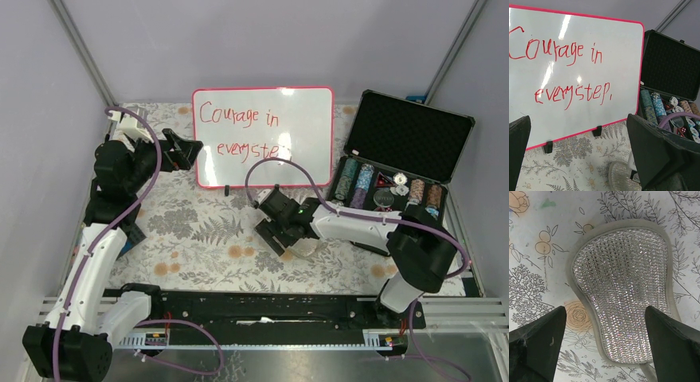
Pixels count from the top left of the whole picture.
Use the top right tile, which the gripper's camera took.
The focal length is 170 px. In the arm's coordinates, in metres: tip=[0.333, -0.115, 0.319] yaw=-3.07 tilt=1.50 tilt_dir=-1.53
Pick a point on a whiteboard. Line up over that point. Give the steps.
Whiteboard: at (619, 47)
Spot straight below the gripper: (524, 179)
Error right in the picture ≈ 0.168 m
Error up in the picture ≈ 0.317 m
Picture right, in the arm's axes = (cos(yaw), sin(yaw)) = (cos(-3.07), sin(-3.07)) = (-0.997, -0.072)
Picture up, in the arm's axes = (-sin(yaw), cos(yaw)) = (0.072, -0.997)
Move = error right * picture right + error up * picture up = 0.168 * (-0.997, -0.072) + 0.317 * (0.072, -0.997) = (-0.145, -0.328) m
Goal = tip + move = (0.333, -0.115) + (-0.145, -0.328) = (0.188, -0.443) m
Distance to move = sqrt((-0.145)^2 + (-0.328)^2) = 0.359 m
Lined up already (within 0.02 m)? 0.359 >= 0.02, so no
